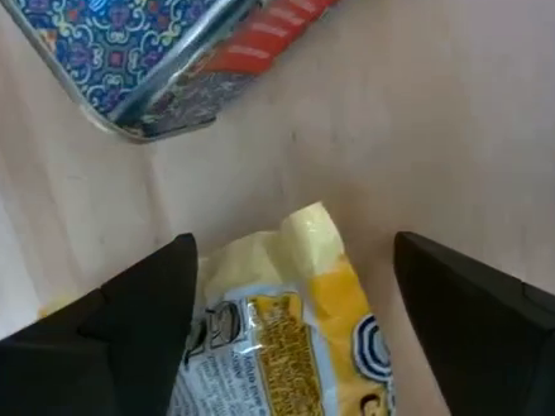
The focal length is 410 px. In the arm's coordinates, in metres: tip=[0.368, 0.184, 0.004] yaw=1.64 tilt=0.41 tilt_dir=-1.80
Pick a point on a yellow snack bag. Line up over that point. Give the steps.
Yellow snack bag: pixel (287, 358)
Spot straight below the gripper: (307, 255)
Offset right in the picture ≈ 0.004 m
Offset up in the picture ≈ -0.011 m
Picture right, in the arm's axes = (cos(yaw), sin(yaw)) = (cos(1.64), sin(1.64)) = (-0.069, 0.998)
Picture up, in the arm's axes = (-sin(yaw), cos(yaw)) = (-0.998, -0.069)
Move = offset right × picture right + offset up × picture up = 0.004 × (-0.069, 0.998) + (-0.011) × (-0.998, -0.069) = (0.011, 0.005) m
Target = tip + move = (0.368, 0.184) + (0.011, 0.005) = (0.379, 0.189) m
Distance to move = √(0.011² + 0.005²) = 0.012 m
Lined up before moving (within 0.02 m)? 0.012 < 0.02, so yes
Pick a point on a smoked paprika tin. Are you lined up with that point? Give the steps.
Smoked paprika tin: pixel (158, 34)
Spot straight below the gripper: (307, 255)
Offset right in the picture ≈ -0.015 m
Offset up in the picture ≈ 0.052 m
Picture right, in the arm's axes = (cos(yaw), sin(yaw)) = (cos(1.64), sin(1.64)) = (-0.069, 0.998)
Picture up, in the arm's axes = (-sin(yaw), cos(yaw)) = (-0.998, -0.069)
Move = offset right × picture right + offset up × picture up = -0.015 × (-0.069, 0.998) + 0.052 × (-0.998, -0.069) = (-0.051, -0.019) m
Target = tip + move = (0.368, 0.184) + (-0.051, -0.019) = (0.317, 0.165) m
Distance to move = √((-0.051)² + (-0.019)²) = 0.054 m
Lined up (within 0.02 m)? 0.054 ≥ 0.02, so no
